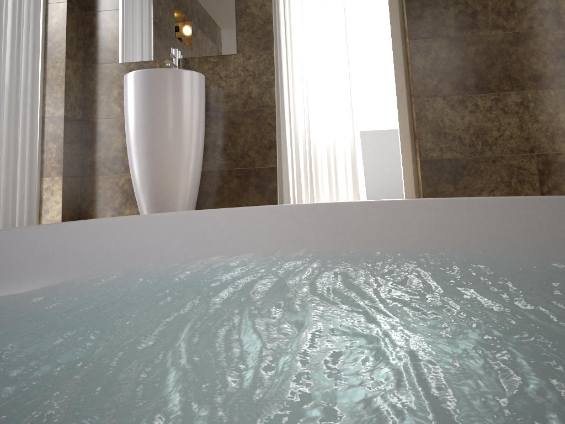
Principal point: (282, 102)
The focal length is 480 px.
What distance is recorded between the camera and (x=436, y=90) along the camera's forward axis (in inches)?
110

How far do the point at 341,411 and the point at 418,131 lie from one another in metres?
2.45

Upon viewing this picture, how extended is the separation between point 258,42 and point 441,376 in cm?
260

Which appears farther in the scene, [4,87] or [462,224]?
[4,87]

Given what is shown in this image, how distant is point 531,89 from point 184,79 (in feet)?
6.46

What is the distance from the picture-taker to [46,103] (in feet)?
9.40

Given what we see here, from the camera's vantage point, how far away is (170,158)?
252 centimetres

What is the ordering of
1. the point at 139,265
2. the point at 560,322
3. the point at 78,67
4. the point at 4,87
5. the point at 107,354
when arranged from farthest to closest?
the point at 78,67 > the point at 4,87 > the point at 139,265 > the point at 560,322 > the point at 107,354

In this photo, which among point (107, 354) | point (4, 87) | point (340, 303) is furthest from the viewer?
point (4, 87)

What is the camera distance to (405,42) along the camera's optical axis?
2.97 meters

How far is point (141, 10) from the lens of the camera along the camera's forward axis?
3093mm

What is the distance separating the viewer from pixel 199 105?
105 inches

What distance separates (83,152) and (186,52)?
0.90 m

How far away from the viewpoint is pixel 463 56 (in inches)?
111

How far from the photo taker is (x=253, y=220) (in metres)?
1.40

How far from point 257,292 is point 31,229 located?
0.56 metres

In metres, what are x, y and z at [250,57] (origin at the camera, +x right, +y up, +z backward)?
(-0.20, 0.28, -2.97)

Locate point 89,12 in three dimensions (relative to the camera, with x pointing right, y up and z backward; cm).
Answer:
(-127, 59, -314)

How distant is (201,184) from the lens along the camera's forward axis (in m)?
2.88

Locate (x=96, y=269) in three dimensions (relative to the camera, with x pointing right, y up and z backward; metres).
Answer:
(-0.43, -0.39, -1.12)

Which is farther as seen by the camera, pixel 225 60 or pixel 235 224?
pixel 225 60

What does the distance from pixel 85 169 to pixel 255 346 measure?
8.76ft

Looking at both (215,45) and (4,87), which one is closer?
(4,87)
